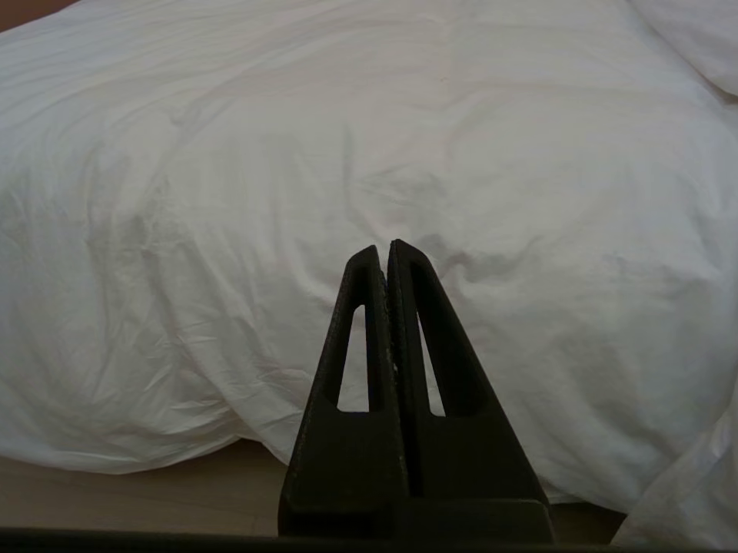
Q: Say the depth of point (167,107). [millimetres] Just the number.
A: 577
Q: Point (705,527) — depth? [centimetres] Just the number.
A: 49.7
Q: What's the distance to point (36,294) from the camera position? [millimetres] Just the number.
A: 549
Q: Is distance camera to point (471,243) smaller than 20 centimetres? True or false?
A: false
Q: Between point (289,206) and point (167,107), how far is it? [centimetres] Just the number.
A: 21.6
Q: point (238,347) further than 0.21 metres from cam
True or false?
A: true
